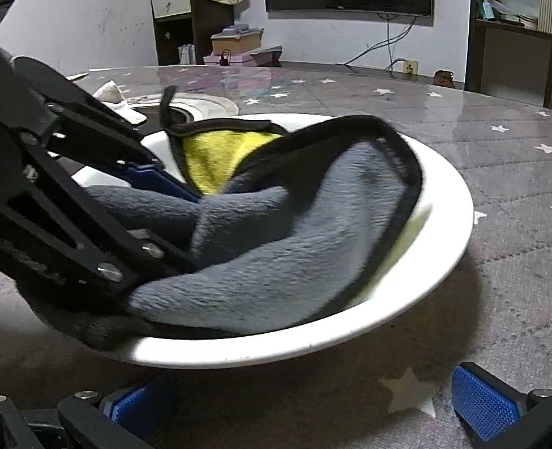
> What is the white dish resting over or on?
A grey surface patterned with white stars
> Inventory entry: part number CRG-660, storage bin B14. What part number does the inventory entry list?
The inventory entry lists part number CRG-660.
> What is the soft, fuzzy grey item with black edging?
A cloth or towel
> Check if the bowl at 435,223 is closer to camera than the spot at 203,107.
yep
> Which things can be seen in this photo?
A white dish holding a grey and yellow cloth, black gripper parts, a star-patterned table covering, and furniture and boxes in the background.
> Please tell me the depth of point 220,28 as seen from the camera. (in centimetres)
265.3
